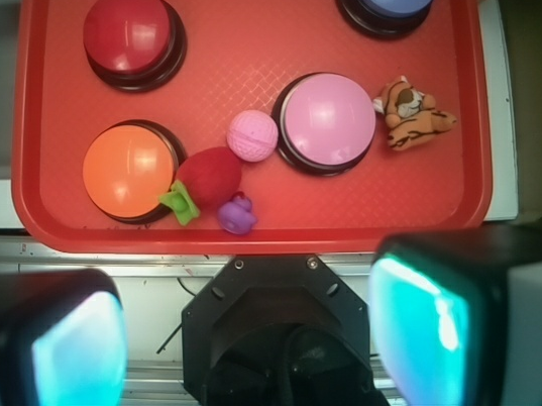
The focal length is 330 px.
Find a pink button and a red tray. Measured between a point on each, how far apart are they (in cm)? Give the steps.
Pink button: pixel (328, 120), depth ≈ 25.5 cm
Red tray: pixel (244, 31), depth ≈ 29.6 cm
Gap in the image plane ≈ 10.7 cm
Depth gap = 29.6 − 25.5 = 4.1 cm
Straight-line distance = √(gap in the image plane² + depth gap²) = √(10.7² + 4.1²) = 11.5 cm
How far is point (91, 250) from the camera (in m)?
0.27
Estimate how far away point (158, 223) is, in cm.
28.2
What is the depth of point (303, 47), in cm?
29.6
